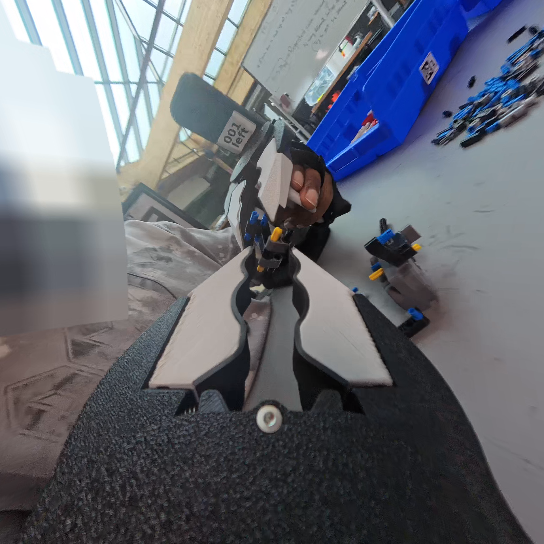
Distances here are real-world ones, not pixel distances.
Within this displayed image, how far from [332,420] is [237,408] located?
26.3 centimetres

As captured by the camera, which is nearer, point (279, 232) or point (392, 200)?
point (279, 232)

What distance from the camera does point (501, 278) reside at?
0.137 meters

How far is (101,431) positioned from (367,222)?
322 mm

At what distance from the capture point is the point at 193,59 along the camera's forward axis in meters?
4.102

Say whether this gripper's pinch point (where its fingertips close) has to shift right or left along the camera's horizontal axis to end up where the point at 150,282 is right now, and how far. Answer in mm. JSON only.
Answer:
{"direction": "left", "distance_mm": 179}

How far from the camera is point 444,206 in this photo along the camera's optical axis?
0.686ft

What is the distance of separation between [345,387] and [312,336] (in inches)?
0.73

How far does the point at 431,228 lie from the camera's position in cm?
20.6

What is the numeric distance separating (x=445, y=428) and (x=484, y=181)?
0.222 meters

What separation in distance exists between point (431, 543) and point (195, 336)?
68mm

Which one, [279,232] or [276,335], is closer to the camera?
[279,232]

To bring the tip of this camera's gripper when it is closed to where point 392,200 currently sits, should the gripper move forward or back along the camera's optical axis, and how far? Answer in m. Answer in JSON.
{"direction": "forward", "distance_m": 0.133}

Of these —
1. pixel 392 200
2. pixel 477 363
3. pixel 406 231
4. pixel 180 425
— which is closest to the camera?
pixel 180 425

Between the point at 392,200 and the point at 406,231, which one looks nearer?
the point at 406,231

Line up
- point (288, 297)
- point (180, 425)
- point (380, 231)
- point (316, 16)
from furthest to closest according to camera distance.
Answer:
1. point (316, 16)
2. point (288, 297)
3. point (380, 231)
4. point (180, 425)

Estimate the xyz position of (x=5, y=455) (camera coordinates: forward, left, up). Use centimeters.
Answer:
(19.6, 22.9, -15.8)

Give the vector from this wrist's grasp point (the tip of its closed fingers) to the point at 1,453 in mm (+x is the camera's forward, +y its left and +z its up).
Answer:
(43, 232, -170)

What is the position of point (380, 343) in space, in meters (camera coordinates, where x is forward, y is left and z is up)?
(0.074, -0.036, -0.023)

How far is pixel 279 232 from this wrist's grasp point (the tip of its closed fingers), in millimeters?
19

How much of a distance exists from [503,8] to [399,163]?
11.29 inches

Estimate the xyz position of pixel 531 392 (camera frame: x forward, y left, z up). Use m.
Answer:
(0.102, -0.116, -0.054)

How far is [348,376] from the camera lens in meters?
0.065

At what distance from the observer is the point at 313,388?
0.240 ft

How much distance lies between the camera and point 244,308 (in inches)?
4.21

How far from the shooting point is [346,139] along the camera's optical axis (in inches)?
21.26

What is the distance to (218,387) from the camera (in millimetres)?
68
